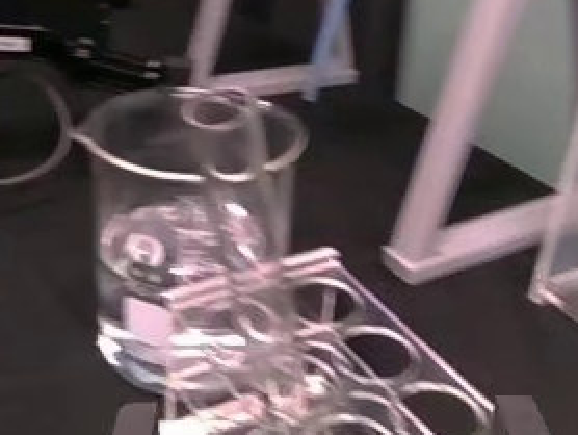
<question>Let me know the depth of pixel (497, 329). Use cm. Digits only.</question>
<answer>44.9</answer>
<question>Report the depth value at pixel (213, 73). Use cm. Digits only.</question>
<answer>74.1</answer>
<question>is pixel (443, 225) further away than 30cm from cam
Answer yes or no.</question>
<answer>Yes.</answer>
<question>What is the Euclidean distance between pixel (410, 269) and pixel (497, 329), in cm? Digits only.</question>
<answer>5.8</answer>
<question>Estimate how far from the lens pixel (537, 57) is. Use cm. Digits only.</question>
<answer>93.3</answer>
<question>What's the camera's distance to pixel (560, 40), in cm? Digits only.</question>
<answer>90.1</answer>
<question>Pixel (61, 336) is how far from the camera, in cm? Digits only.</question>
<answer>41.1</answer>
